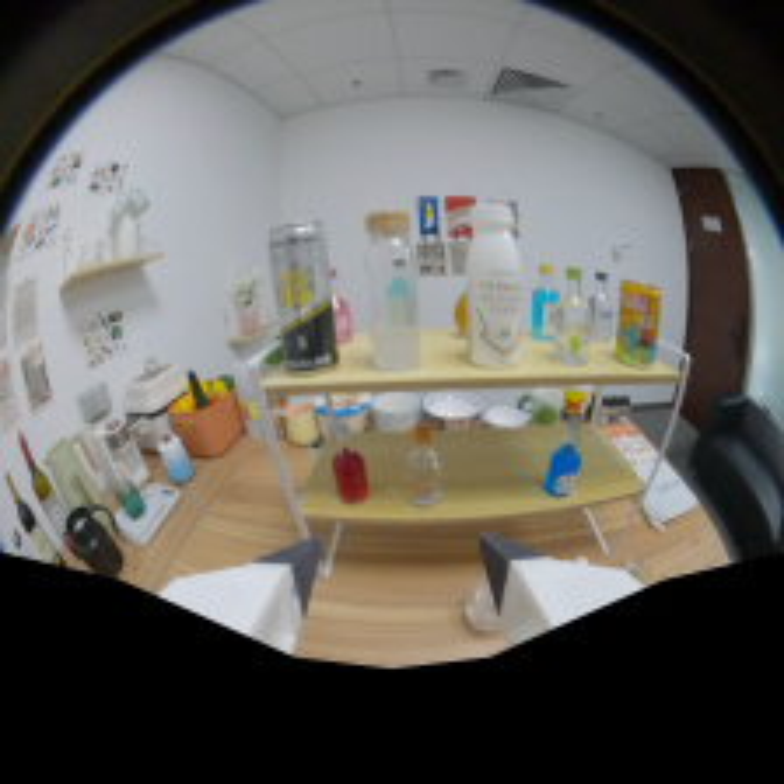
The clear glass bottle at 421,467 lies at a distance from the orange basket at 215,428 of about sixty-two centimetres.
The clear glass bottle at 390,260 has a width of four centimetres.
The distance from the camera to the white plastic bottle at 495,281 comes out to twenty-three centimetres.
